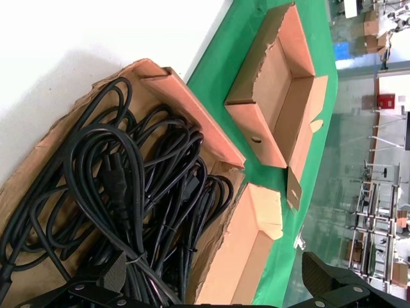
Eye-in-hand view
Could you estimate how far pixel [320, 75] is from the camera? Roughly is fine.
78 centimetres

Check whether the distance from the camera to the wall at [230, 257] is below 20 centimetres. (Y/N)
N

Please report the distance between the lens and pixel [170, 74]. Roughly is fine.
23 centimetres

